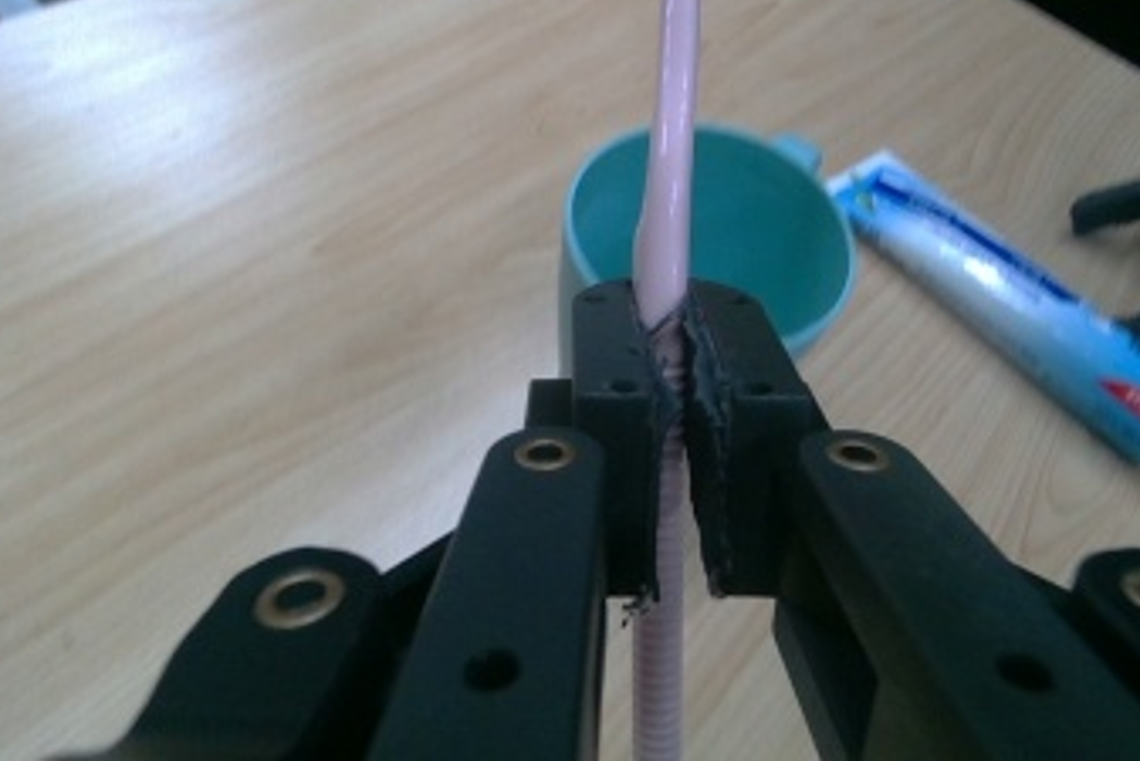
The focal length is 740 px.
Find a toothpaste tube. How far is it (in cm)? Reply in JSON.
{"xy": [1094, 363], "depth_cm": 30.2}
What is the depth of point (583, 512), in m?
0.067
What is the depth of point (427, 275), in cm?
31.1
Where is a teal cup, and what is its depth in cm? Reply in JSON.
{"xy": [772, 245], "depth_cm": 25.2}
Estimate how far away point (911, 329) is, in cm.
33.4
